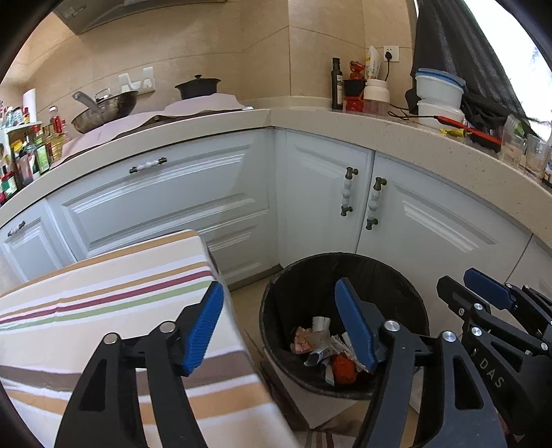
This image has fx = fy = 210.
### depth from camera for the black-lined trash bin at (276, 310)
0.344 metres

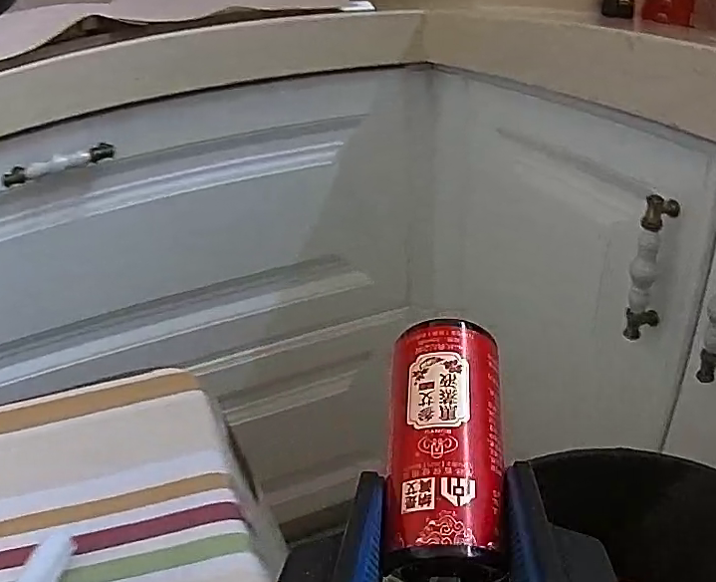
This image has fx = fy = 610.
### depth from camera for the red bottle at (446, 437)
0.111 metres

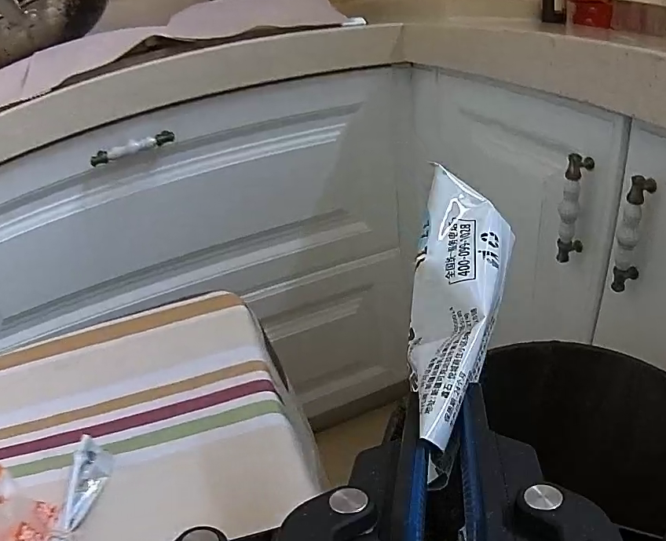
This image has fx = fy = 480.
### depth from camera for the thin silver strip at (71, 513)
0.207 metres

